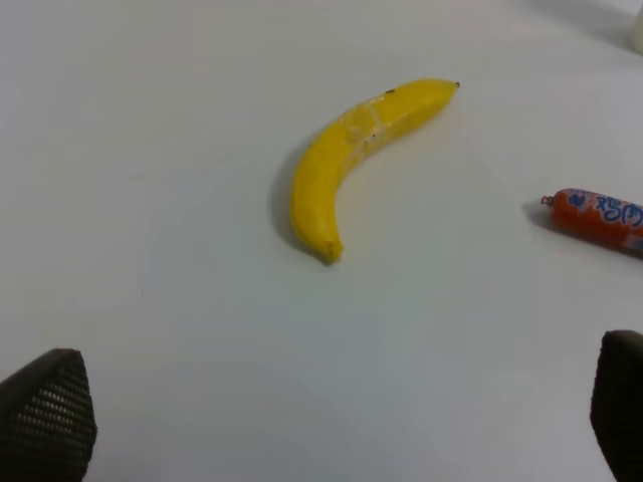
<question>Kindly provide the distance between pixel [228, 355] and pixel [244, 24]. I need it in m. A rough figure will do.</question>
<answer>0.31</answer>
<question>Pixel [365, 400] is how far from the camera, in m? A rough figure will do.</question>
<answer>0.36</answer>
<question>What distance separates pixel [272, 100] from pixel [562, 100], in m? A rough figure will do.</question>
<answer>0.23</answer>
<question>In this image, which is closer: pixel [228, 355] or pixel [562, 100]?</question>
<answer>pixel [228, 355]</answer>
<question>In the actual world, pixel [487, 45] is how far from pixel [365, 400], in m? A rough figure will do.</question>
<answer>0.33</answer>
